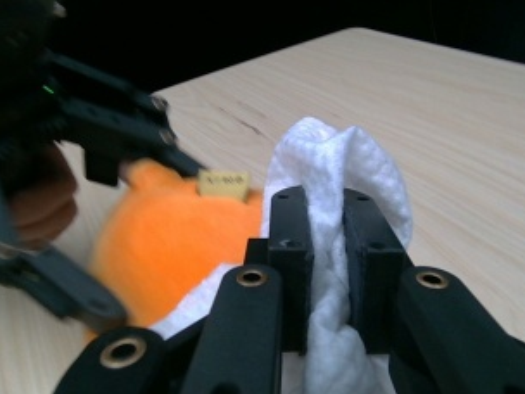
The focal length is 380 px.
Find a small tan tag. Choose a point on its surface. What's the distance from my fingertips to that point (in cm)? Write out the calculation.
Where the fingertips would meet: at (310, 211), depth ≈ 11.2 cm
Small tan tag: at (225, 185), depth ≈ 14.6 cm
Forward = object depth - fingertip depth = 14.6 - 11.2 = 3.4 cm
Right of the fingertips ≈ -3.0 cm
Down from the fingertips ≈ -0.8 cm
Distance = √(forward² + right² + down²) = √(3.4² + (-3.0)² + (-0.8)²) = 4.6 cm
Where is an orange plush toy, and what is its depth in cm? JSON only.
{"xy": [164, 242], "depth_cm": 11.8}
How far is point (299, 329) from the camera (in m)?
0.077
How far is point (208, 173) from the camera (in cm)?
15.7
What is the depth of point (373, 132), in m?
0.369
